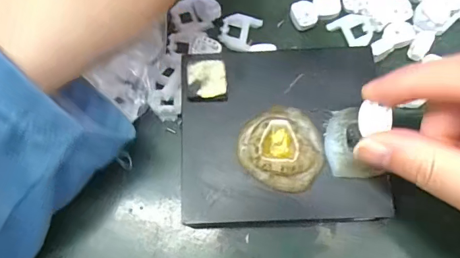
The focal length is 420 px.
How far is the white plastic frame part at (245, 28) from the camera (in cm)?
24.6
